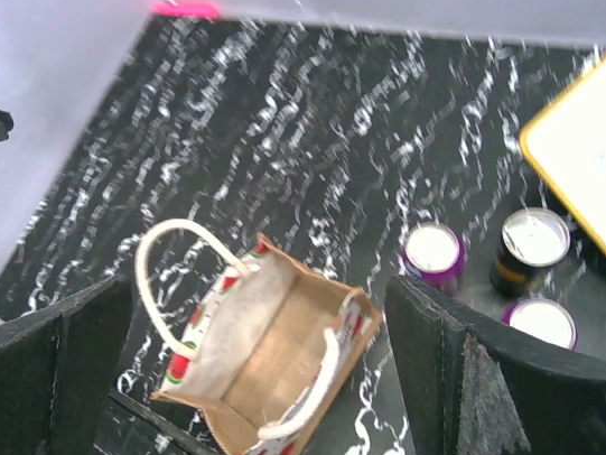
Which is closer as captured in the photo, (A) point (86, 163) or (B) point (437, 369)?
(B) point (437, 369)

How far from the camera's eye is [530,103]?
0.62 metres

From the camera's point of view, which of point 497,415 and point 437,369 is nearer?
point 497,415

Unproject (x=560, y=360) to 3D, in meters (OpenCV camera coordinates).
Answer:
(0.044, 0.023, 0.077)

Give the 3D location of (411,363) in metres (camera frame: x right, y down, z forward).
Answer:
(0.030, 0.038, 0.125)

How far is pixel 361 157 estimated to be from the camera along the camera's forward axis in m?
0.67

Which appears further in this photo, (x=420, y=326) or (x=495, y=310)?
(x=495, y=310)

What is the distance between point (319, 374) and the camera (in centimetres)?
33.1

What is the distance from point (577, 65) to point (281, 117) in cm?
43.6

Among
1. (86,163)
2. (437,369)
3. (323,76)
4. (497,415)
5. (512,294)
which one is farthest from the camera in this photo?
(86,163)

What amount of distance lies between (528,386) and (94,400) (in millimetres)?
102

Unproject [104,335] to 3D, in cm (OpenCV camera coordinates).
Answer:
(-5.5, 3.0, 11.9)

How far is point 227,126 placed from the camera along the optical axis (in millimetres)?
772

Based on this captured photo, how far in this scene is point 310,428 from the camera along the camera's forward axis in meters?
0.53

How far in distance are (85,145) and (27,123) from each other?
108 mm

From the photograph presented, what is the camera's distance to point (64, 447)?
9.5cm

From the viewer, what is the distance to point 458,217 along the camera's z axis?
593 millimetres

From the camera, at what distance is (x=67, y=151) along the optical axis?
87.1cm

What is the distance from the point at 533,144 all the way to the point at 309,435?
16.38 inches

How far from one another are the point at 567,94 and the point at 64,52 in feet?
2.75

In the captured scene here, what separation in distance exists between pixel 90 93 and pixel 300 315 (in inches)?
26.16

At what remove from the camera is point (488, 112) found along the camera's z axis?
0.64 metres

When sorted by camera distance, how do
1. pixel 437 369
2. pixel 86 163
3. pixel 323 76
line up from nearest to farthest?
pixel 437 369, pixel 323 76, pixel 86 163
